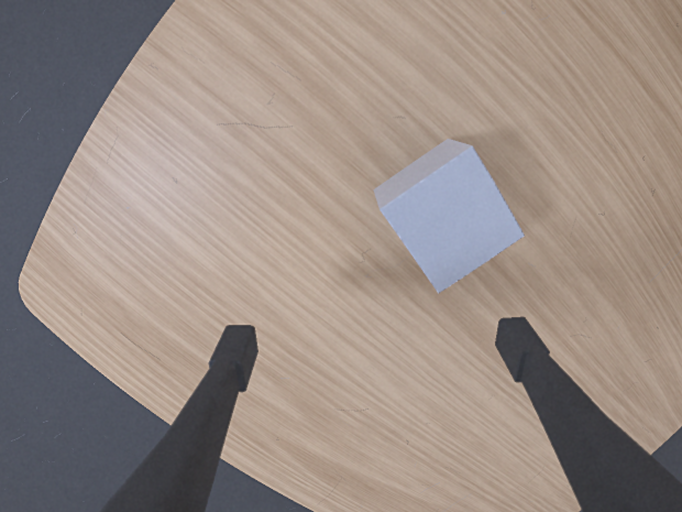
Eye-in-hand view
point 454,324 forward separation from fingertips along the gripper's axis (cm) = 5
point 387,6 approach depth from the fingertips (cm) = 6
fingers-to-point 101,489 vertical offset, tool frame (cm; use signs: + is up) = -19
